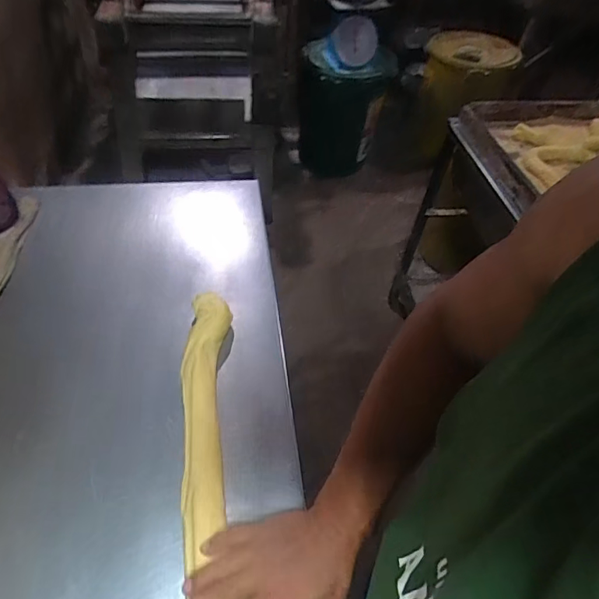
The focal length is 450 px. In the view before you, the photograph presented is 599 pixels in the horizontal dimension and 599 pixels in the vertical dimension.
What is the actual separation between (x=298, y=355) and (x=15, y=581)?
1.359 metres

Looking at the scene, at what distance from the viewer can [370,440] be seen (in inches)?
17.79

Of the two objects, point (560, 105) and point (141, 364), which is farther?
point (560, 105)

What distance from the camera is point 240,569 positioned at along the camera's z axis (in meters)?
0.420

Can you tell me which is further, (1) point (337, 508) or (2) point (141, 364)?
(2) point (141, 364)

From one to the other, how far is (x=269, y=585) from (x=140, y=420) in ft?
1.026

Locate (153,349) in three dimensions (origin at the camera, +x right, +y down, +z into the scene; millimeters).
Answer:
(-239, 81, 714)

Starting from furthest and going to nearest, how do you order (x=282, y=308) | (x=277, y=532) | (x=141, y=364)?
(x=282, y=308) → (x=141, y=364) → (x=277, y=532)

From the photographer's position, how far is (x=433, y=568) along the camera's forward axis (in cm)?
28.5

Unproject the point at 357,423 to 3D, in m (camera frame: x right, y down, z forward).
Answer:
(0.058, 0.127, 0.463)

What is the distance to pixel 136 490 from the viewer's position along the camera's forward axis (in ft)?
1.800

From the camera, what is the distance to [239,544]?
1.436ft

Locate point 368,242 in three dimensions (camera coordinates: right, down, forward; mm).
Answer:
(313, -259, 2080)

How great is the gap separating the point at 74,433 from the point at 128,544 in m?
0.180

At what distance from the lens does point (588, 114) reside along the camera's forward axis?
1.221 meters

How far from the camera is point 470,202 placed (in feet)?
4.844

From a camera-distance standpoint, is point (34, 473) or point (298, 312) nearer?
point (34, 473)

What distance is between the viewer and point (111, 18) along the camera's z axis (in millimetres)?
1454

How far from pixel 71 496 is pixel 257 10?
1.635 metres

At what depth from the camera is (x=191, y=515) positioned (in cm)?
50.3

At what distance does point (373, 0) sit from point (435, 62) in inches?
22.28

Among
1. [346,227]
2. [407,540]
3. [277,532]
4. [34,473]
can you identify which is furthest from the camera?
[346,227]

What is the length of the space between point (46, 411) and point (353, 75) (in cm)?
191.3
